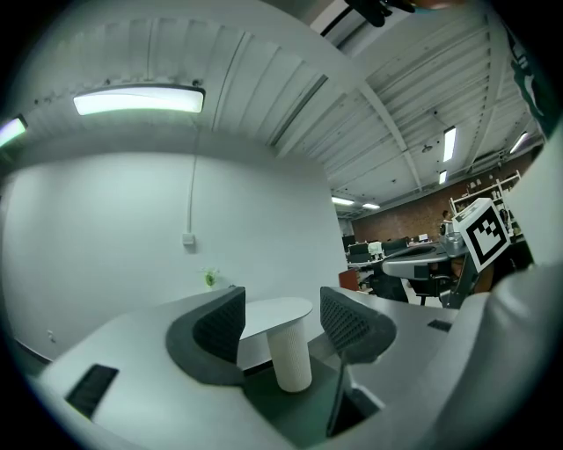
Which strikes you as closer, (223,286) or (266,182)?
(223,286)

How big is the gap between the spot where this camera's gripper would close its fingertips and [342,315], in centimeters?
5.3

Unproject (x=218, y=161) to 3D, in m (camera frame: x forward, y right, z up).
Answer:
(1.254, -0.686, 0.659)

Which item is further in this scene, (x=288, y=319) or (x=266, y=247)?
(x=266, y=247)

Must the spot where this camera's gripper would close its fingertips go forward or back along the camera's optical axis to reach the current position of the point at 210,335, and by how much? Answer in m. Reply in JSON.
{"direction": "back", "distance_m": 0.061}

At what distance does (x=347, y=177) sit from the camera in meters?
2.95

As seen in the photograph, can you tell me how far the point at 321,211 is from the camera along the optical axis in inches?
73.88

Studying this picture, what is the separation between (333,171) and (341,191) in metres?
1.20

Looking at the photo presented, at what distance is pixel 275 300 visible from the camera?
3.498 feet

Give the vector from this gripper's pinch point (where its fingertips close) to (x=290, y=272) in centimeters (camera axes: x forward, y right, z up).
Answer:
(124.7, 7.1, -46.6)

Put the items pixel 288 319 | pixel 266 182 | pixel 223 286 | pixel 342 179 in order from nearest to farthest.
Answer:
pixel 288 319
pixel 223 286
pixel 266 182
pixel 342 179

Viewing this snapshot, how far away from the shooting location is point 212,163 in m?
1.21

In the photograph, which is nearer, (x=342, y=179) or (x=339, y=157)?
(x=339, y=157)

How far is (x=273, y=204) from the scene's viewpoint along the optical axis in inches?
57.76

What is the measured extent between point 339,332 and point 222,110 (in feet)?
5.74

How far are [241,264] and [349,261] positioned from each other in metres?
3.70

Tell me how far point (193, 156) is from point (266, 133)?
94.6 cm

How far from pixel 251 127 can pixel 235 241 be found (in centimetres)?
135.3

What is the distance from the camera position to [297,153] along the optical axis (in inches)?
78.26

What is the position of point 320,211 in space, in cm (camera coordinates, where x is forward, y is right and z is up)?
(186.4, 53.8, 17.1)

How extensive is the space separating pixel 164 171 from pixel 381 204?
629.0 cm

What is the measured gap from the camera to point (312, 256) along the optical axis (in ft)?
5.15

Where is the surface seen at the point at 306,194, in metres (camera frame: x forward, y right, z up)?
(1.804, 0.324, 0.398)

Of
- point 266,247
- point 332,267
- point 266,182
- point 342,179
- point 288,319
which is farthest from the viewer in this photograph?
point 342,179

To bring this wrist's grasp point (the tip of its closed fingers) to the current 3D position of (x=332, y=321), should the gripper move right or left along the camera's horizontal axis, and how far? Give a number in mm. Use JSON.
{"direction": "right", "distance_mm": 24}

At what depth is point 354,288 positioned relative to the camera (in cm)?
183.0

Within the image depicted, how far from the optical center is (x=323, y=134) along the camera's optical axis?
168.6cm
